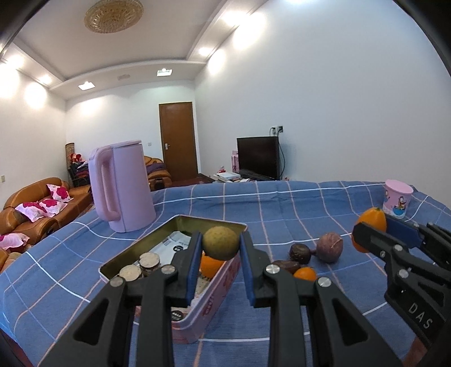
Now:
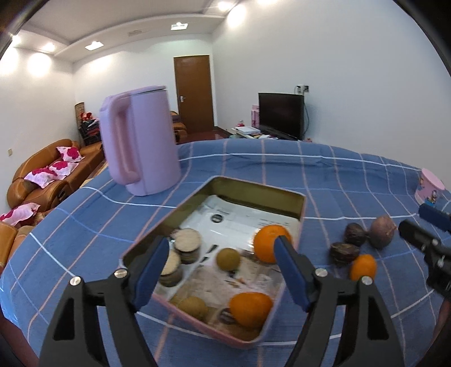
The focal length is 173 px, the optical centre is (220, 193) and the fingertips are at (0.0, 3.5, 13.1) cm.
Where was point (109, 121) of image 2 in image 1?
[95, 169]
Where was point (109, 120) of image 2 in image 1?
[96, 168]
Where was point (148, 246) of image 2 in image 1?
[120, 264]
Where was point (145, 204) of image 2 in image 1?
[123, 239]
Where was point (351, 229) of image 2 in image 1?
[293, 249]
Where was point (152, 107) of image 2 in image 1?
[130, 159]
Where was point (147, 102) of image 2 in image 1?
[126, 155]
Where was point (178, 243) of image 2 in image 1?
[142, 262]
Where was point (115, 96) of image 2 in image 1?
[100, 148]
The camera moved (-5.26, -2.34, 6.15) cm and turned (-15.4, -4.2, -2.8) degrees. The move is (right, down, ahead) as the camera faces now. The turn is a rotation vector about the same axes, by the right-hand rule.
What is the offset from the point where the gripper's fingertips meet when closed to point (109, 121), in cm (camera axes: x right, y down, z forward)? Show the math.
Same point in image 1: (95, 169)
Lens distortion: too large to triangulate
Estimated depth ≈ 20.6 cm
Right of the camera ≈ -16.9 cm
Down from the camera ≈ -10.9 cm
Offset = (right, down, depth) − fingertips = (-16.9, -10.9, 20.6) − (0.0, 3.5, 13.1) = (-16.9, -14.4, 7.5) cm
Between the fingers? no
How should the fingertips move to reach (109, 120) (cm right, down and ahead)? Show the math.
Same point in image 1: (96, 168)
Lens distortion: too large to triangulate
Estimated depth ≈ 20.6 cm
Right of the camera ≈ -16.9 cm
Down from the camera ≈ -11.0 cm
Offset = (right, down, depth) − fingertips = (-16.9, -11.0, 20.6) − (0.0, 3.5, 13.1) = (-16.9, -14.5, 7.5) cm
Between the fingers? no
